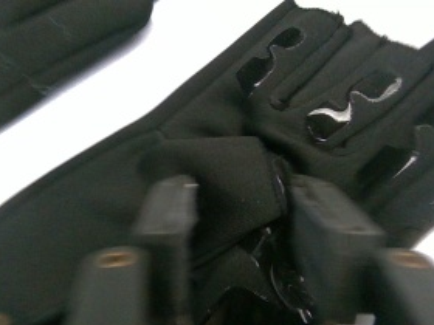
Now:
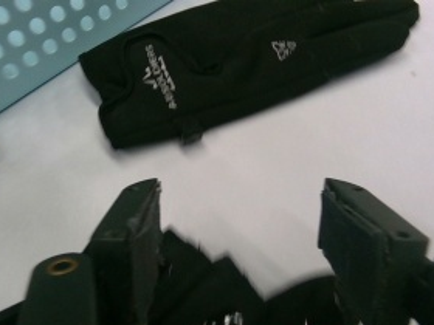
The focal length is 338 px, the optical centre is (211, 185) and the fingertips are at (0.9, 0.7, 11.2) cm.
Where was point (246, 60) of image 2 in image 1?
out of view
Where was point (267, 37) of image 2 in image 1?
out of view
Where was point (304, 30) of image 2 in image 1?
[0, 15]
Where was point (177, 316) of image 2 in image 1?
out of view
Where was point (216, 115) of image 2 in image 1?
out of view
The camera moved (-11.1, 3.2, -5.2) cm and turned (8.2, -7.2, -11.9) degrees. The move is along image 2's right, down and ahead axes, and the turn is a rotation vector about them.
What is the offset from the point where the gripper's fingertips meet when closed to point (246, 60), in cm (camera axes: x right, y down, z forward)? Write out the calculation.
In image 1: out of view, so can't triangulate
Estimated depth ≈ 20.2 cm
Right of the camera = (x - centre x) × depth / focal length = (246 - 211) × 20.2 / 338 = 2.1 cm
Down from the camera = (y - centre y) × depth / focal length = (60 - 185) × 20.2 / 338 = -7.5 cm
Offset = (right, down, depth) - fingertips = (2.1, -7.5, 20.2) - (0.9, 0.7, 11.2) = (1.2, -8.2, 9.0) cm
Would closing now pinch that exact spot? no
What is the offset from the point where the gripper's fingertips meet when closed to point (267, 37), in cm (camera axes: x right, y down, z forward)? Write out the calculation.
In image 1: out of view, so can't triangulate
Estimated depth ≈ 20.6 cm
Right of the camera = (x - centre x) × depth / focal length = (267 - 211) × 20.6 / 338 = 3.4 cm
Down from the camera = (y - centre y) × depth / focal length = (37 - 185) × 20.6 / 338 = -9.0 cm
Offset = (right, down, depth) - fingertips = (3.4, -9.0, 20.6) - (0.9, 0.7, 11.2) = (2.5, -9.7, 9.4) cm
Would closing now pinch that exact spot? no
